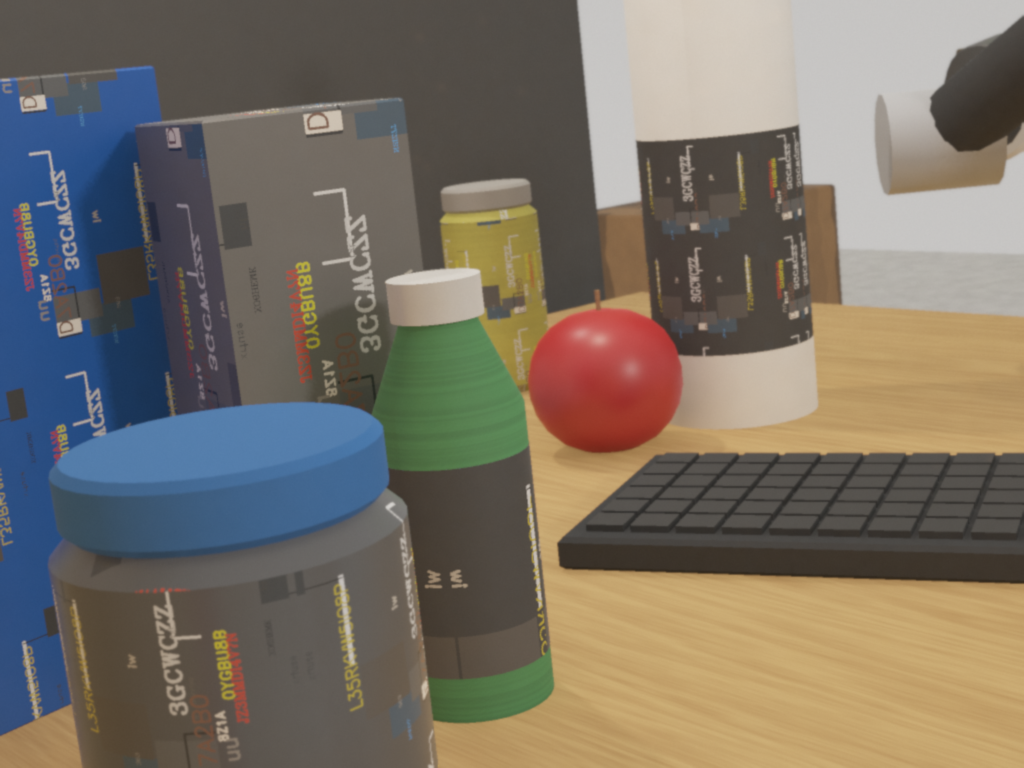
Of the bottle seen at (465, 500) and the jar seen at (504, 261), the one farther from the camera is the jar.
Seen from the camera, the point at (362, 87) lies further off than the point at (68, 486) by about 91cm.
A straight line from the point at (68, 486) to the bottle seen at (465, 500) would be 20cm long.
From where the picture was taken, the point at (260, 653) is about 30cm away.
